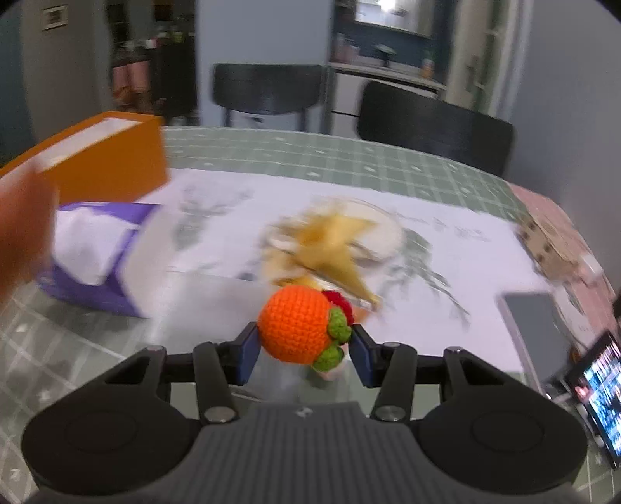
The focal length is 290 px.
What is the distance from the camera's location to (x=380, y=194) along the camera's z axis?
0.42 m

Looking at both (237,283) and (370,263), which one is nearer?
(237,283)

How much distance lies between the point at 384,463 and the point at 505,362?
10.29 inches

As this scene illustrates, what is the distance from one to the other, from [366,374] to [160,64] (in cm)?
316.2

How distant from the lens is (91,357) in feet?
0.65

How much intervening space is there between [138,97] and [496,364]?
3081mm

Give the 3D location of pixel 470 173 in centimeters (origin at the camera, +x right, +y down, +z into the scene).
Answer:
(34.0, -18.6, 52.0)

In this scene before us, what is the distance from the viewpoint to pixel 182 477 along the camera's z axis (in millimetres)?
37

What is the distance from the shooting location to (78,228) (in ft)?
0.64

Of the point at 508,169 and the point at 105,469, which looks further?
the point at 508,169

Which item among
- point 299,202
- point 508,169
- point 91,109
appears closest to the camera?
point 299,202

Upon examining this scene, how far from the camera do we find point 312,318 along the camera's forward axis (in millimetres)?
124

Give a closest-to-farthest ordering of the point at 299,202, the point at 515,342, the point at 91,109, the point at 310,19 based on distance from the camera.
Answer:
1. the point at 515,342
2. the point at 299,202
3. the point at 310,19
4. the point at 91,109

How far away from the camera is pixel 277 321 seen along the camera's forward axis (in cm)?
12.3

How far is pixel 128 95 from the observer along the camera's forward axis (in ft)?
6.45

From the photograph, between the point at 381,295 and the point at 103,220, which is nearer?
the point at 103,220

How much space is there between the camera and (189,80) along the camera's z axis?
101.10 inches

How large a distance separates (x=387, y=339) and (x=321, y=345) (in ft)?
0.45

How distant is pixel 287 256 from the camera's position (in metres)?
0.28

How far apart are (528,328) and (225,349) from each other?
307 mm

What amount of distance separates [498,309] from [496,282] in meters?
0.05

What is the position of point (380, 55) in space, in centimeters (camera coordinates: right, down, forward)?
(54.7, -158.3, 174.7)

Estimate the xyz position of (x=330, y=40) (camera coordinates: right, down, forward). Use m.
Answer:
(0.126, -1.344, 1.374)
